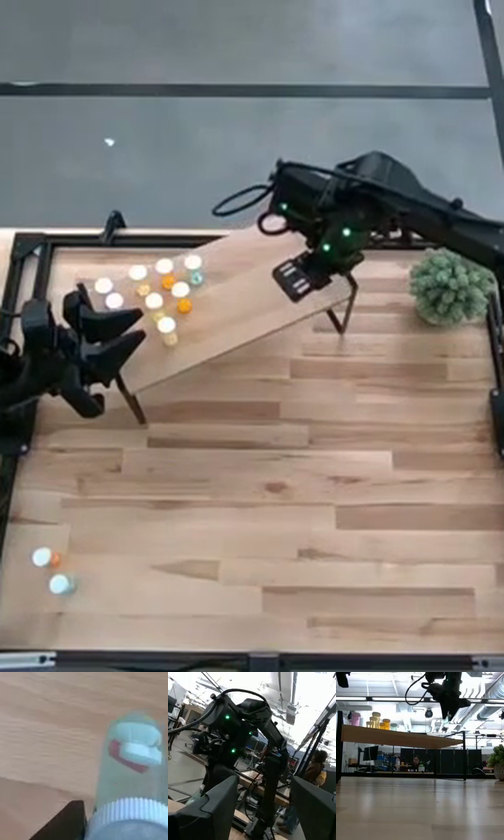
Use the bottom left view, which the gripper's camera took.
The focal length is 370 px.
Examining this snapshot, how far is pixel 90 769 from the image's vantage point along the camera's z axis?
7.08 inches

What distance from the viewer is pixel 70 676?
0.563 feet

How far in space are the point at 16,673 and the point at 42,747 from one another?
37mm

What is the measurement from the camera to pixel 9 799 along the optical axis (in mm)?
344

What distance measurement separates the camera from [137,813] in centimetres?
8.4

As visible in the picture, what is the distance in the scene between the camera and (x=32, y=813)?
0.345 metres

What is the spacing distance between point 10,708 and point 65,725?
27 mm

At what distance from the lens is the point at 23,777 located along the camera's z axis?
18.4 cm

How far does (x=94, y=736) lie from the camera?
176 mm

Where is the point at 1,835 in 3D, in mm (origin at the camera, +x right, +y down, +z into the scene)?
(-77, 75, 351)

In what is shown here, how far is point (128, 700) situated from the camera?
0.562 feet

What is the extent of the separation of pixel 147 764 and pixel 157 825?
0.089 feet

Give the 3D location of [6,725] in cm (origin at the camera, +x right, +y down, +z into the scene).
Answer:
(-3.7, -1.5, 17.9)

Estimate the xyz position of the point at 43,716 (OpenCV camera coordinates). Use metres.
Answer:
(-0.019, -0.019, 0.177)

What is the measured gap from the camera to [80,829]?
0.086m
